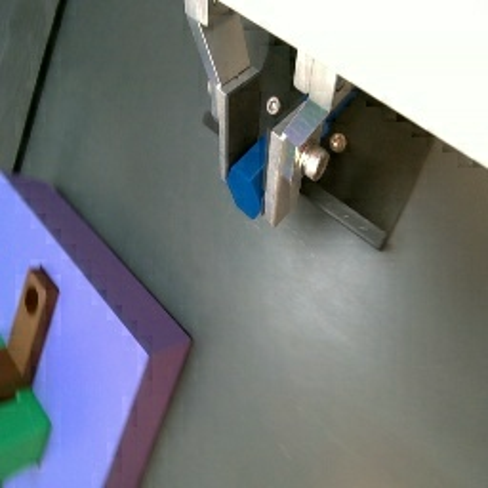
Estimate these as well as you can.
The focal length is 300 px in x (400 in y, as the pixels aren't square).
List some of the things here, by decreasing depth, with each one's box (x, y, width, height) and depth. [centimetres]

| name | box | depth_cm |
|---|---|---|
| brown plastic part | [8, 269, 51, 116] | 25.5 |
| green block | [0, 389, 51, 93] | 23.0 |
| purple board | [0, 173, 191, 315] | 21.3 |

